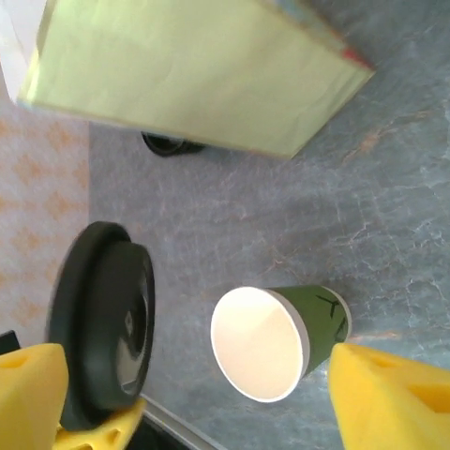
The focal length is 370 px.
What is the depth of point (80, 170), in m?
0.795
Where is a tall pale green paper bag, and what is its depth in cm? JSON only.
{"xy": [192, 66], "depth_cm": 22.8}
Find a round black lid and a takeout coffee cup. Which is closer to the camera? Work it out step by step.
Round black lid: at (103, 323), depth ≈ 13.2 cm
Takeout coffee cup: at (278, 342), depth ≈ 31.2 cm
Compare the depths: 13.2 < 31.2
Answer: round black lid
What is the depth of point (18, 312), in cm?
72.2
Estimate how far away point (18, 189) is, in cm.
71.2
